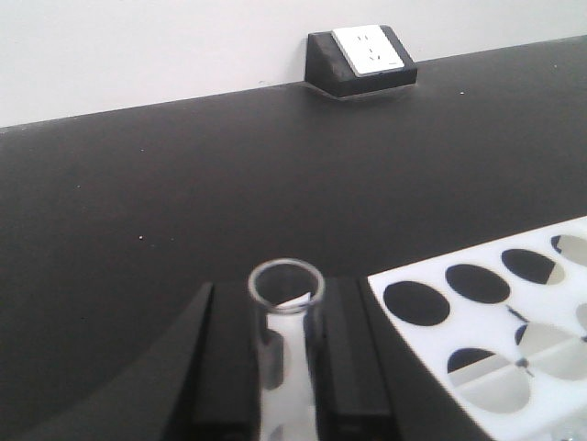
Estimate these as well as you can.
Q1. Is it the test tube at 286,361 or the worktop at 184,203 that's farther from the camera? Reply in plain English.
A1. Of the pair the test tube at 286,361 and the worktop at 184,203, the one farther out is the worktop.

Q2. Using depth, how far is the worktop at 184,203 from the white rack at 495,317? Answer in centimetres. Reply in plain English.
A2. Taking depth into account, the worktop at 184,203 and the white rack at 495,317 are 28.9 cm apart.

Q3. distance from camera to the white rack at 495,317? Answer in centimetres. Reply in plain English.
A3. The distance from the camera to the white rack at 495,317 is 16.0 cm.

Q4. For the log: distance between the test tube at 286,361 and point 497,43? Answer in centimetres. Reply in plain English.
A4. The Euclidean distance from the test tube at 286,361 to point 497,43 measures 95.9 cm.

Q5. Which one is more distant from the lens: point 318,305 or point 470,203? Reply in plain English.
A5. Of point 318,305 and point 470,203, the camera is farther from point 470,203.

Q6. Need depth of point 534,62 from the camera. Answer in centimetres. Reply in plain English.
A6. Point 534,62 sits 81.4 cm from the camera.

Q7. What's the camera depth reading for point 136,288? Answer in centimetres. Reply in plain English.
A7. Point 136,288 sits 30.4 cm from the camera.

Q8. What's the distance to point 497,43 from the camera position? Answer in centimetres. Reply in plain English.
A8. The depth of point 497,43 is 89.0 cm.

